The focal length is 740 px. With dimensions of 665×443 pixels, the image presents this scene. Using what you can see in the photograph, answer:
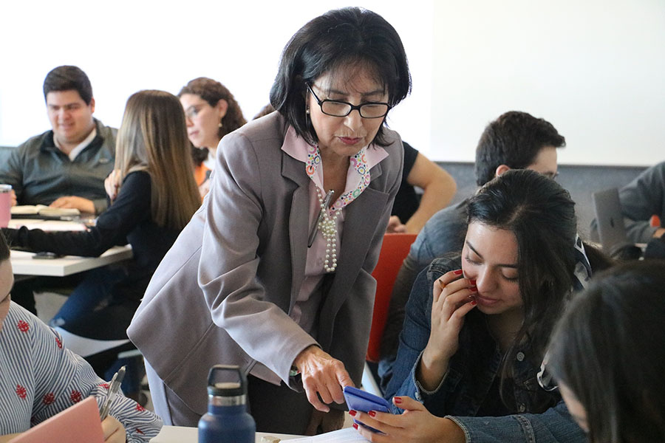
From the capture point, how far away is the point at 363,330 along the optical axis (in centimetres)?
171

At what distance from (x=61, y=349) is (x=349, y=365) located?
66 centimetres

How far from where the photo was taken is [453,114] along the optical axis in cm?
488

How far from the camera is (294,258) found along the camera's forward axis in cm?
148

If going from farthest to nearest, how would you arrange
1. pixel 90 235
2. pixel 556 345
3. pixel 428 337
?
pixel 90 235, pixel 428 337, pixel 556 345

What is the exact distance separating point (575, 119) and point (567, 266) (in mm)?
3584

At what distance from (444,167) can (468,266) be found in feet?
11.5

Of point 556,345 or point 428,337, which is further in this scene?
point 428,337

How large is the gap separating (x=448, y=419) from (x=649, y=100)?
4.06 meters

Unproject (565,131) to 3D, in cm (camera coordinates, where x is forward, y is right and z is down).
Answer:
(478, 151, -58)

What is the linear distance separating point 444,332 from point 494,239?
0.21 m

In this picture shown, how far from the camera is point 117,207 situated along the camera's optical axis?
2.80 meters

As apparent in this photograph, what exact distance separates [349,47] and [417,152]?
1.81m

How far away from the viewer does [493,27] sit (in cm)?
474

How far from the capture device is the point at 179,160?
2.83m

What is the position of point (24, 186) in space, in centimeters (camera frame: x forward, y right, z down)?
(396, -166, -19)

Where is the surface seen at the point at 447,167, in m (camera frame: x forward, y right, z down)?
(4.93, 0.77, -0.36)

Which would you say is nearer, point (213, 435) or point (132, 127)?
point (213, 435)

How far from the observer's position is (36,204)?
154 inches

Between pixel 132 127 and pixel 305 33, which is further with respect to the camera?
pixel 132 127

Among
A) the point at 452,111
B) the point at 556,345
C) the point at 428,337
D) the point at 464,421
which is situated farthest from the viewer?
the point at 452,111

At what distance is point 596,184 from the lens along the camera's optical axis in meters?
4.80

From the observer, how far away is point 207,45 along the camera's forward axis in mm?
5004
